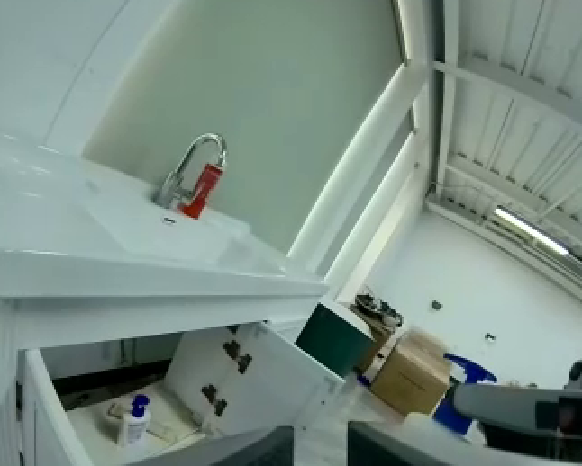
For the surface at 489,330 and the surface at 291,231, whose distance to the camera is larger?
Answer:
surface at 489,330
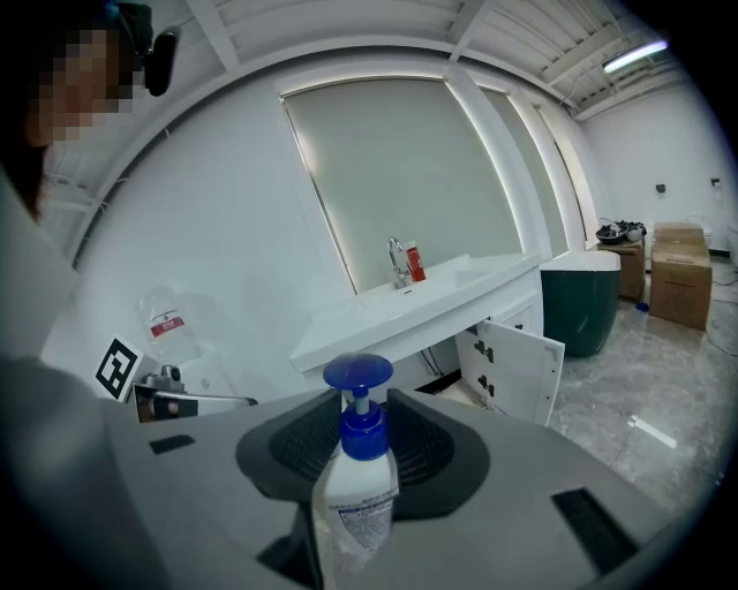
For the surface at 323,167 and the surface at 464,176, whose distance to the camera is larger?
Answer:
surface at 464,176
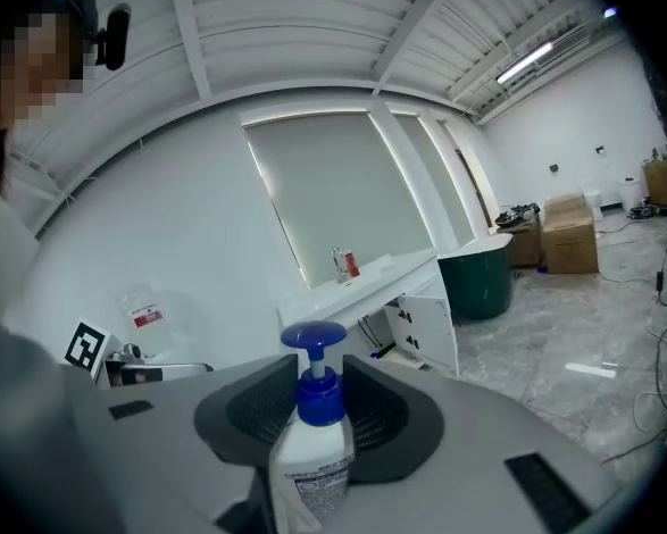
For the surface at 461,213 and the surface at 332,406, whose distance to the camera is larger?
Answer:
surface at 461,213
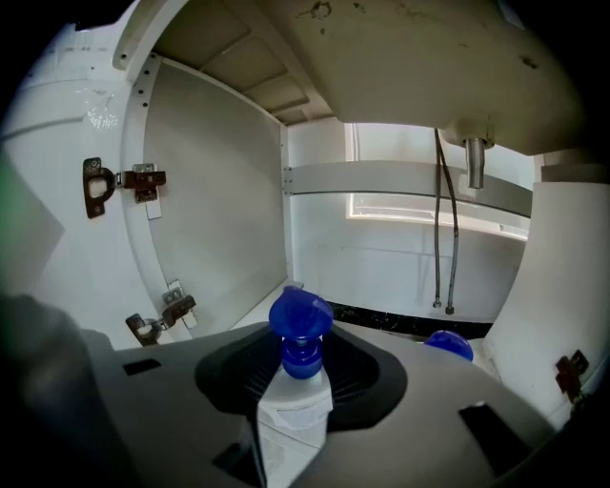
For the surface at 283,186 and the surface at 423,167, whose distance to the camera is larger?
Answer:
surface at 283,186
